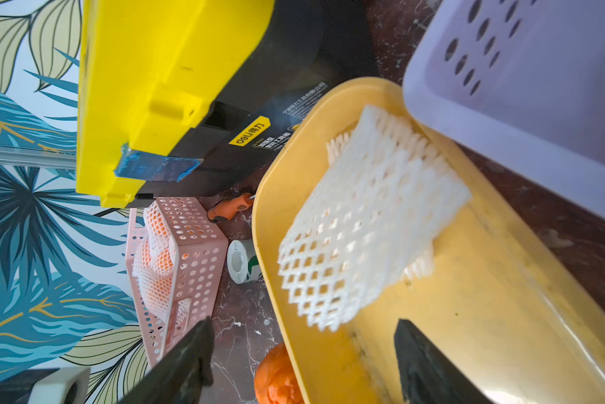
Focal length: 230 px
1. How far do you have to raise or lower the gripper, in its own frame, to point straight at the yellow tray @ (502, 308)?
You'd move 2.8 cm down.
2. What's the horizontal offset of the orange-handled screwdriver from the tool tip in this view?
Just about 10.9 cm left.
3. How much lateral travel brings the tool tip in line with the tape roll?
Just about 7.6 cm left.
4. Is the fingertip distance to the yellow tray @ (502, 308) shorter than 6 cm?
No
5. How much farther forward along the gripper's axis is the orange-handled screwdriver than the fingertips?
That'd be 23.3 cm.
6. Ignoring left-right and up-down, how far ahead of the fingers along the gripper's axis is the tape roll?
About 16.6 cm along the axis.
